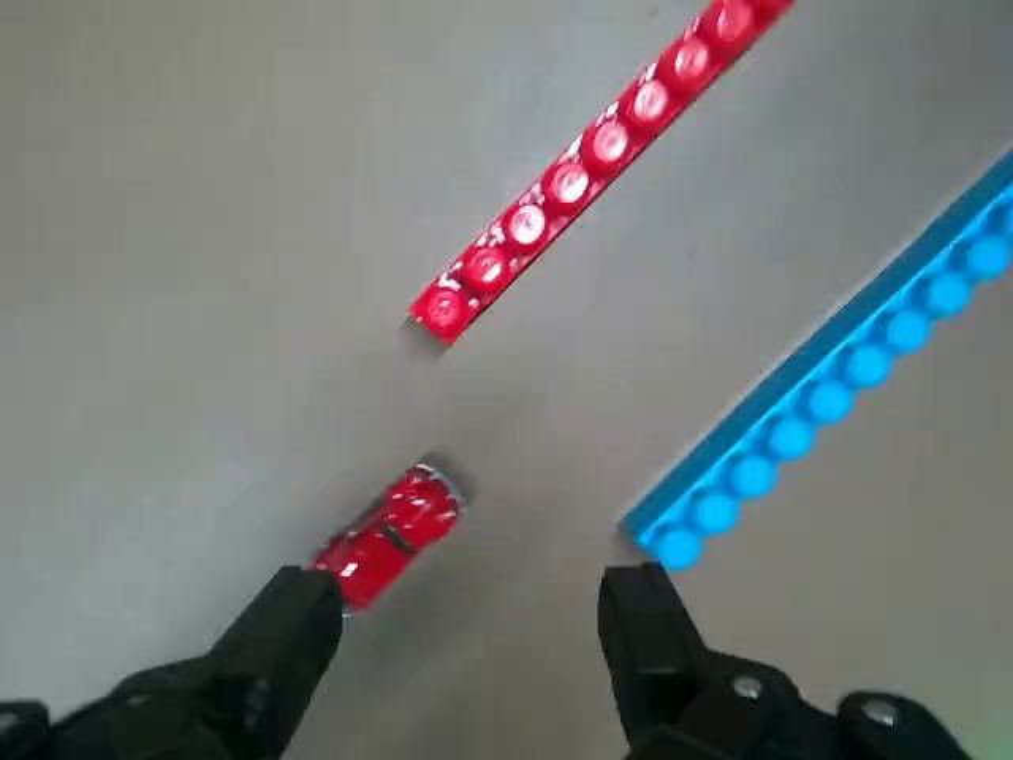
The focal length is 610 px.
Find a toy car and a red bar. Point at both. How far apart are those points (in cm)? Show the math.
Toy car: pixel (417, 513), depth: about 37.5 cm
Red bar: pixel (722, 32), depth: about 32.9 cm
Offset in the image plane: about 32.1 cm
Depth offset = 37.5 - 32.9 = 4.6 cm
Distance = sqrt(offset in the image plane^2 + depth offset^2) = sqrt(32.1^2 + 4.6^2) = 32.4 cm
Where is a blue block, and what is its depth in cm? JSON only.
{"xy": [926, 285], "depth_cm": 36.8}
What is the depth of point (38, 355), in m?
0.377
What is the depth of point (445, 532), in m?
0.384
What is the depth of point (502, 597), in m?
0.421
